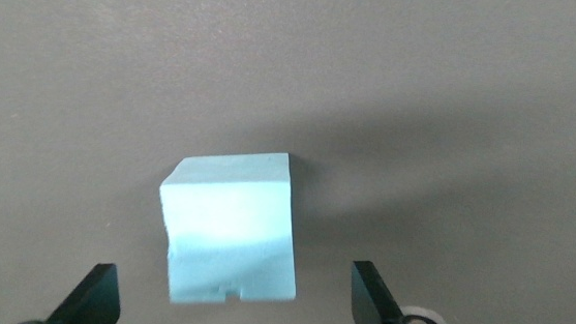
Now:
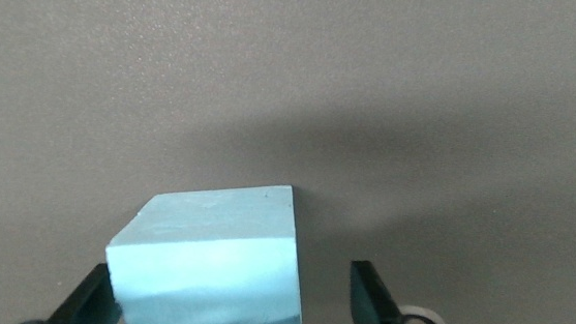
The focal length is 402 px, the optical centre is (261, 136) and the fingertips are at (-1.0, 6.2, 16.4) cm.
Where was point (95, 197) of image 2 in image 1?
[138, 158]
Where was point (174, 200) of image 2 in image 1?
[200, 161]
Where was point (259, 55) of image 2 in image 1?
[266, 54]
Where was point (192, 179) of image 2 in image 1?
[213, 147]
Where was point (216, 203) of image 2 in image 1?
[232, 163]
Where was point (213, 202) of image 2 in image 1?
[230, 162]
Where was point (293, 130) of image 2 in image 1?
[291, 113]
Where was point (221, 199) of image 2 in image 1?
[236, 160]
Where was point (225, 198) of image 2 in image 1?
[239, 160]
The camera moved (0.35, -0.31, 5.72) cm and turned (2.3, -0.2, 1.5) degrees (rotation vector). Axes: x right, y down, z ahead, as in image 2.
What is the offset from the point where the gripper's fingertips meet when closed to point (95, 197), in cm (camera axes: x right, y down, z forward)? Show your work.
Same point in image 1: (138, 158)
Lens distortion: small
Without the rotation = (138, 158) rotated by (-2.3, 0.2, -1.5) degrees = (140, 177)
Shift in x = 140 − 95 = 45 px
Pixels from centre = 140 − 261 = -121 px
Depth = (focal length × move right − pixels from centre × move ahead) ÷ shift = (402 × 0.35 − (-121) × 5.72) ÷ 45 = (140.7 − (-692.12)) ÷ 45 = 832.82 ÷ 45 = 18.5 cm
Right of the camera = (x − centre x) × depth ÷ focal length = (95 − 261) × 18.5 ÷ 402 = -7.6 cm
Down from the camera = (y − centre y) × depth ÷ focal length = (197 − 136) × 18.5 ÷ 402 = 2.8 cm
Offset = (right, down, depth) − fingertips = (-7.6, 2.8, 18.5) − (-1.0, 6.2, 16.4) = (-6.6, -3.4, 2.1) cm
Between the fingers? no
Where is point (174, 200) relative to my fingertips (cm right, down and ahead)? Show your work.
Same point in image 1: (200, 161)
Lens distortion: small
Without the rotation = (200, 161) rotated by (-2.3, 0.2, -1.5) degrees = (202, 179)
Shift in x = 202 − 174 = 28 px
Pixels from centre = 202 − 261 = -59 px
Depth = (focal length × move right − pixels from centre × move ahead) ÷ shift = (402 × 0.35 − (-59) × 5.72) ÷ 28 = (140.7 − (-337.48)) ÷ 28 = 478.18 ÷ 28 = 17.1 cm
Right of the camera = (x − centre x) × depth ÷ focal length = (174 − 261) × 17.1 ÷ 402 = -3.7 cm
Down from the camera = (y − centre y) × depth ÷ focal length = (200 − 136) × 17.1 ÷ 402 = 2.7 cm
Offset = (right, down, depth) − fingertips = (-3.7, 2.7, 17.1) − (-1.0, 6.2, 16.4) = (-2.7, -3.5, 0.7) cm
Between the fingers? no
